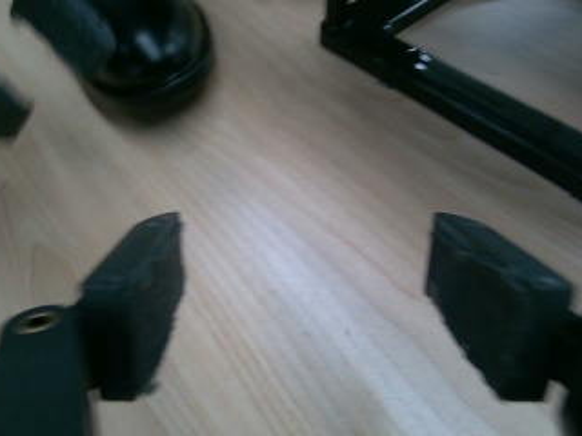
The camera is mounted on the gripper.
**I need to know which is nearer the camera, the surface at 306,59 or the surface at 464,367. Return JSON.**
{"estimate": "surface at 464,367"}

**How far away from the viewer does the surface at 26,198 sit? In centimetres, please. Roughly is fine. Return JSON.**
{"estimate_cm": 22}

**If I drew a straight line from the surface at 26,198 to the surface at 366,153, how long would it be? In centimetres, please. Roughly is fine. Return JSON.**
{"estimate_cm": 20}

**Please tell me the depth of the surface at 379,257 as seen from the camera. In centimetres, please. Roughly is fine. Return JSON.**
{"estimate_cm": 19}

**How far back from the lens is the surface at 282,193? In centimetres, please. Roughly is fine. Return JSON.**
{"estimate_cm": 21}

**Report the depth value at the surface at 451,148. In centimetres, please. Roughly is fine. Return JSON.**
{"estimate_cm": 23}

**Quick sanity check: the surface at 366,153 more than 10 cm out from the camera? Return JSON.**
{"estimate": true}

